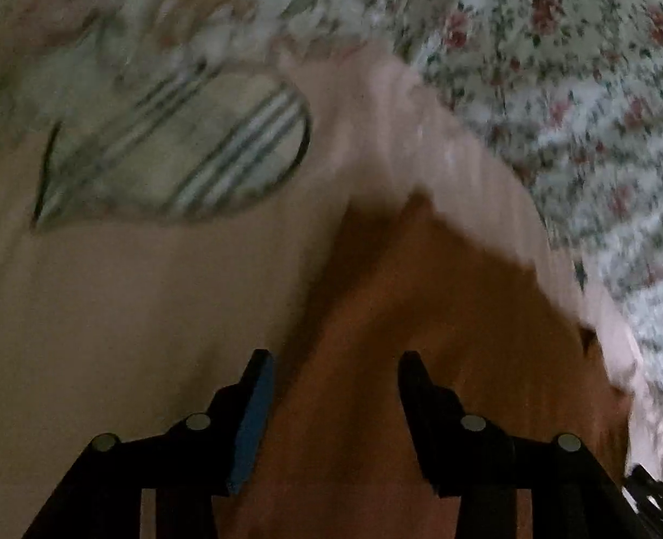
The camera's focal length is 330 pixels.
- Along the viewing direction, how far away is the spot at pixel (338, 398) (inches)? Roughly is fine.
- 6 inches.
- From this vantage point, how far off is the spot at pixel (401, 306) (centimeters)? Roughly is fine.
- 19 centimeters.
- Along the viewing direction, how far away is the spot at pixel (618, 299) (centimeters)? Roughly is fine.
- 36 centimeters.
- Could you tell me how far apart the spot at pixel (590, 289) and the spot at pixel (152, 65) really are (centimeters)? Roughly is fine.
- 51 centimeters.
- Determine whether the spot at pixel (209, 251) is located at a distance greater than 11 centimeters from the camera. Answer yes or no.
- Yes.
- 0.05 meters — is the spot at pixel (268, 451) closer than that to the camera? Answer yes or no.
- No.
